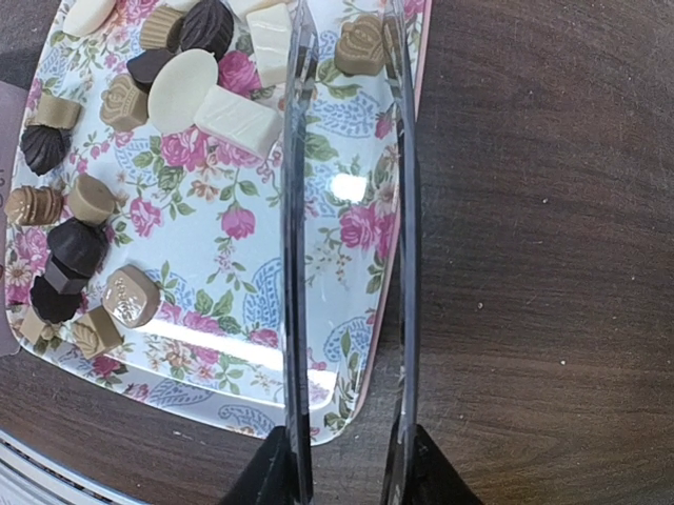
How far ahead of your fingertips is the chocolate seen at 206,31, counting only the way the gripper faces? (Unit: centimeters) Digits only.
9.8
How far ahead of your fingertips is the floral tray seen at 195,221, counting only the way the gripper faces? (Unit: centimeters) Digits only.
8.2
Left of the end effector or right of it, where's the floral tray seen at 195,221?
left
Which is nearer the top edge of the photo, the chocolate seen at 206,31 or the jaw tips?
the chocolate seen at 206,31
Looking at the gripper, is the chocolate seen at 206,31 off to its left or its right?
left
